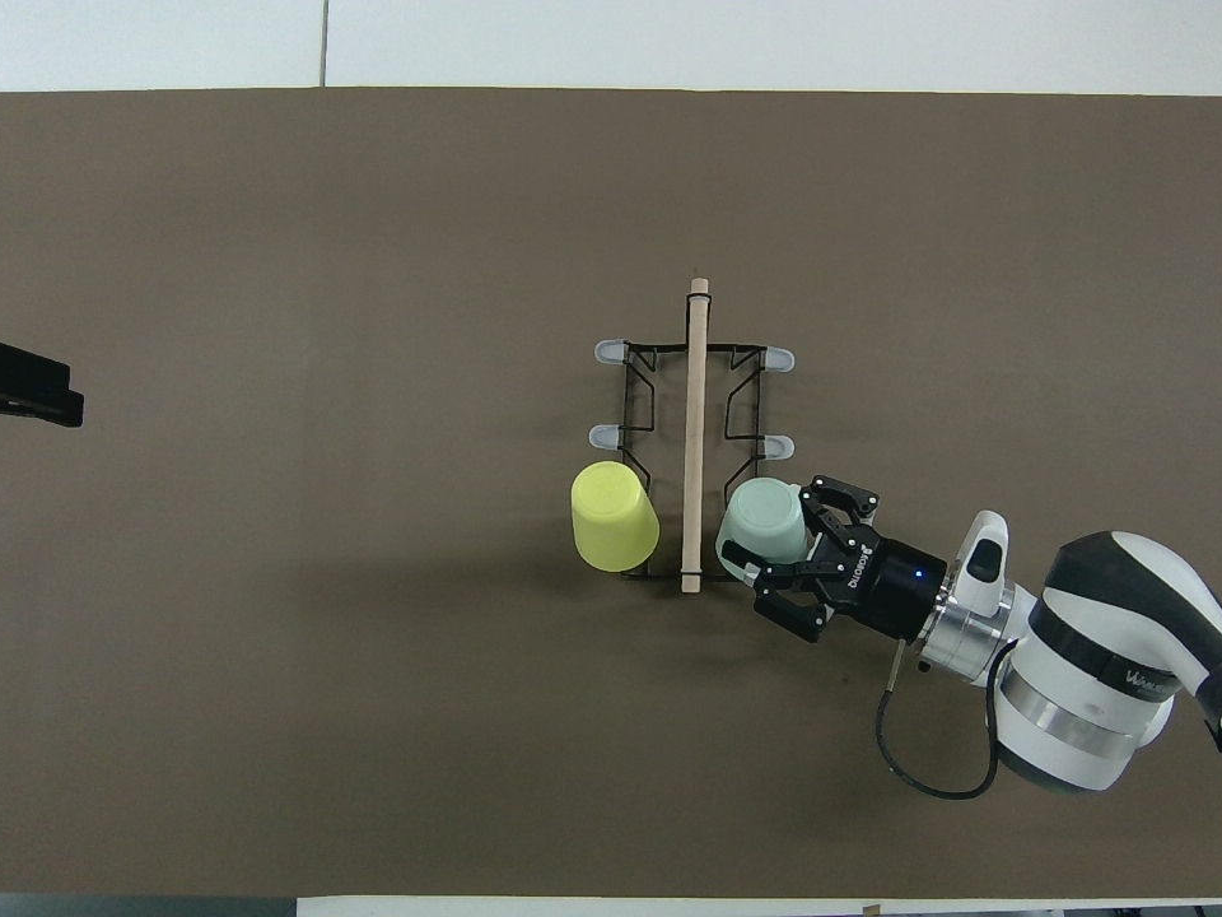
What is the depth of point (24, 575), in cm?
84.5
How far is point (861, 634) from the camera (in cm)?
84.1
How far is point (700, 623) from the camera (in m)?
0.839
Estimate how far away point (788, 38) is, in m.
0.910
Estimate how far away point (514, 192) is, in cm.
88.8
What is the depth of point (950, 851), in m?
0.815
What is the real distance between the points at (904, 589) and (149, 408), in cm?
74.1
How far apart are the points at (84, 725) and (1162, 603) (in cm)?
92.5
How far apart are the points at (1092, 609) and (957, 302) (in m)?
0.414
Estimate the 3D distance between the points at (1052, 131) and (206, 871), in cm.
109.2
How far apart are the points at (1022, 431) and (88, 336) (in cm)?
93.5
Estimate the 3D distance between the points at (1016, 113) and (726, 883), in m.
0.812
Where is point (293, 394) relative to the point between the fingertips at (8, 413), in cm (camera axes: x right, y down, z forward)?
4.0, -3.5, 30.9
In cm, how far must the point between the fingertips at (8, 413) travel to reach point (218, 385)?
31.7
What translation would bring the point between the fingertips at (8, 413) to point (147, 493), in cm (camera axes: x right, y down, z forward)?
-9.9, 6.2, 30.1
